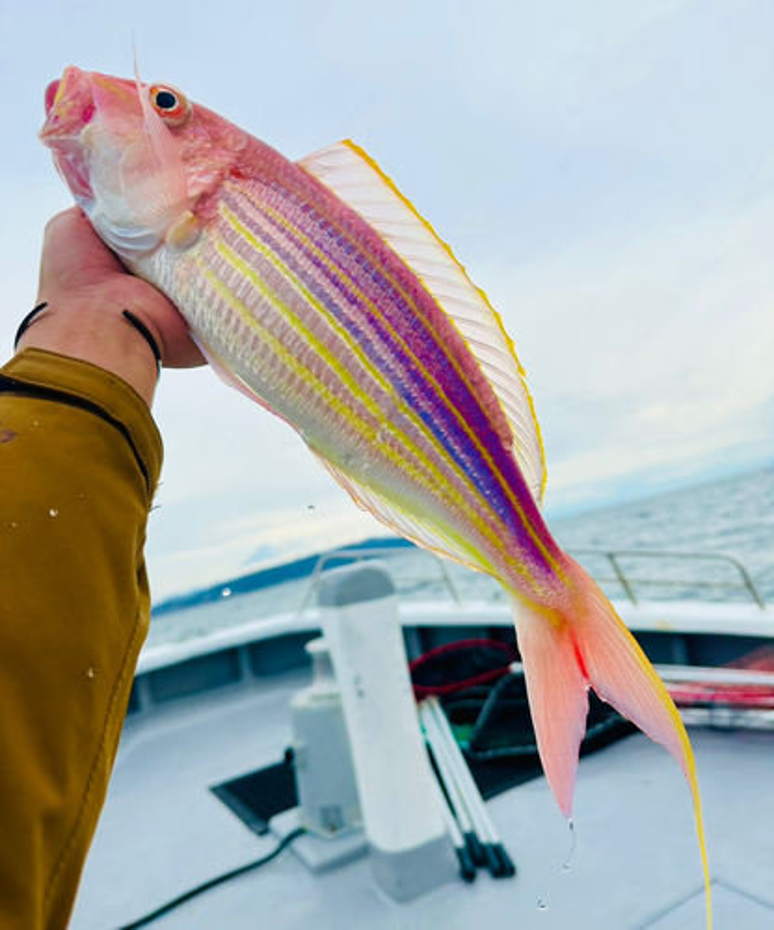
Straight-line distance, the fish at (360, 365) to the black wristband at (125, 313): 126 millimeters.
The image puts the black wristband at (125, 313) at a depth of 398 millimeters.
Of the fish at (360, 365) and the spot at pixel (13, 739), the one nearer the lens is the spot at pixel (13, 739).
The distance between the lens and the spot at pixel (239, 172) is 379 millimeters.
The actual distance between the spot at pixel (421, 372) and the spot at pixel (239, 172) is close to 127 millimeters.
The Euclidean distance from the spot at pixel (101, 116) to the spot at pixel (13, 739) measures 284 millimeters.
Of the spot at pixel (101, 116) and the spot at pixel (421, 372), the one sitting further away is the spot at pixel (101, 116).
